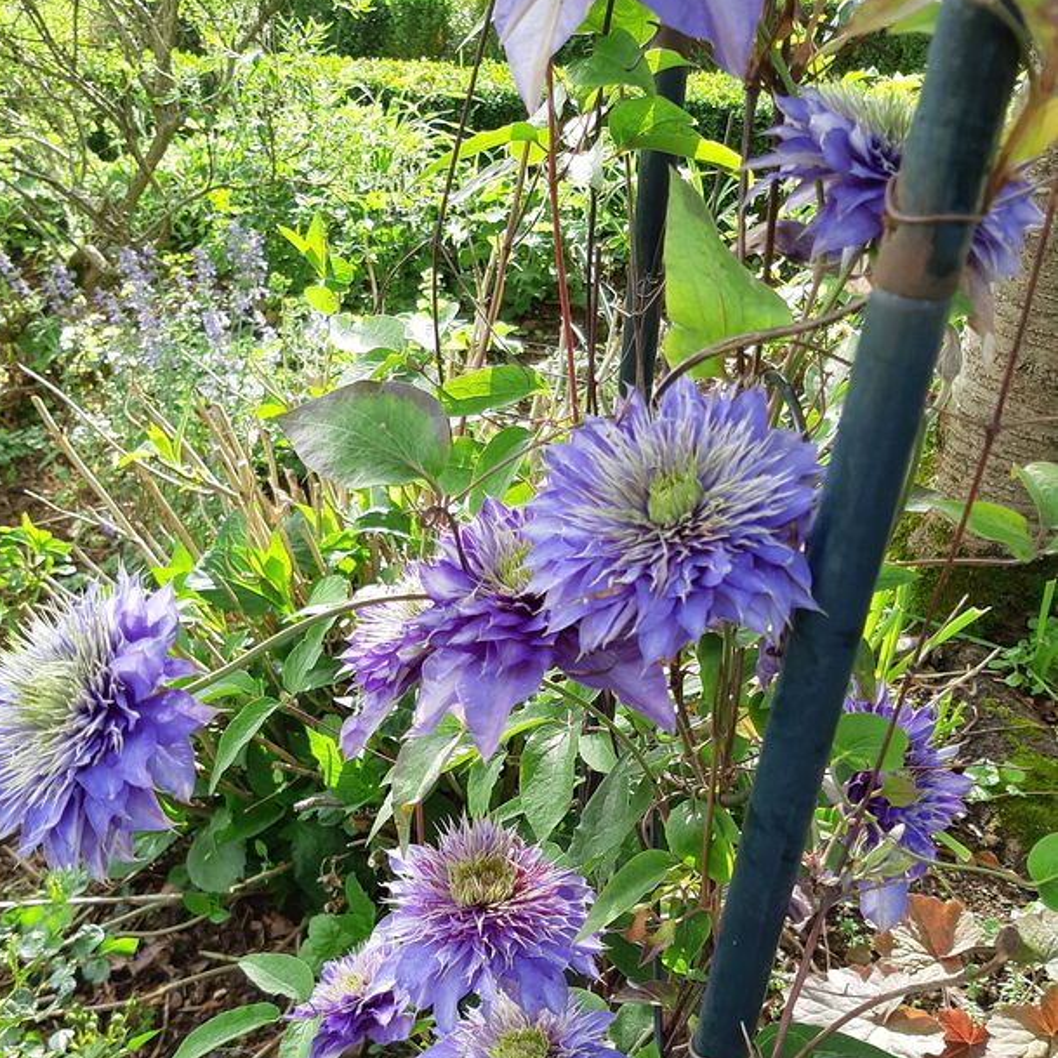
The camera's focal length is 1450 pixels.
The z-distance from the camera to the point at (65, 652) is 82 cm.
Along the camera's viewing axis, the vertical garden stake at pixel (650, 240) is 91 cm out.
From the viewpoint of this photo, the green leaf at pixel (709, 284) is 71 cm away.
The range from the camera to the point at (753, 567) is 68 cm.
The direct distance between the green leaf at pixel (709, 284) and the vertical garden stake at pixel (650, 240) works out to 21 cm.
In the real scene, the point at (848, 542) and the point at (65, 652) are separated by 43 cm, point to point.
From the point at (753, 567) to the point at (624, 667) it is 9 cm.
